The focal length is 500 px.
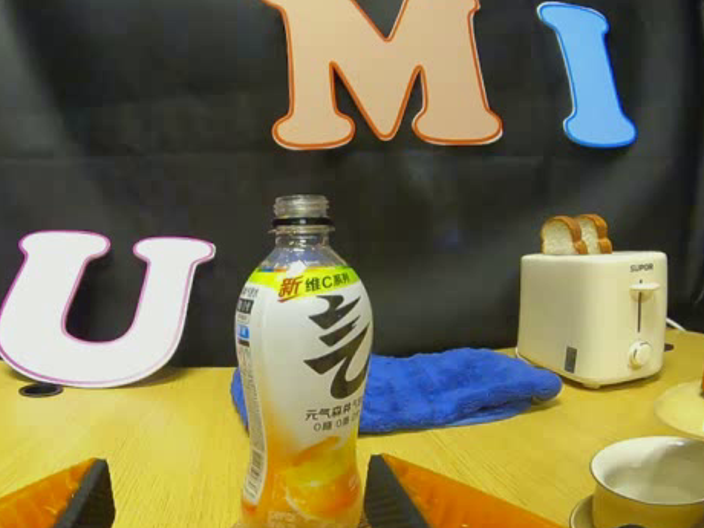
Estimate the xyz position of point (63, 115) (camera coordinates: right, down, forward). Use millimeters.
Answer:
(-420, -258, 606)

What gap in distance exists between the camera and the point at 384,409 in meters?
0.413

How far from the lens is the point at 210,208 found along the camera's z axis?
66.8 centimetres

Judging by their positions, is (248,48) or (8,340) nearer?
(8,340)

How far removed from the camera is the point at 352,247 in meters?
0.707

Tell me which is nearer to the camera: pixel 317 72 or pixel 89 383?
pixel 89 383

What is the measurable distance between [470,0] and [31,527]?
914 millimetres

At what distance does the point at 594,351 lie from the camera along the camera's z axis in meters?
0.487

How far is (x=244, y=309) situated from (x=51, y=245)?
0.571 meters

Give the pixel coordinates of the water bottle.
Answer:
[302,380]

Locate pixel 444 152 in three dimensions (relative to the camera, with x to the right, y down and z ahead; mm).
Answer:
(146, -188, 718)

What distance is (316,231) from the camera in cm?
19.4

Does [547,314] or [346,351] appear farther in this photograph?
[547,314]

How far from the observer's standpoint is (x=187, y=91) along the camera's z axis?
2.112ft

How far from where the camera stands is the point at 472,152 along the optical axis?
72.8 cm

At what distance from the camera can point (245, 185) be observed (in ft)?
2.212

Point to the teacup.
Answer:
(663,478)

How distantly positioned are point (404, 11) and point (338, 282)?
69.5 cm

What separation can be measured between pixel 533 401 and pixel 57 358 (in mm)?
552
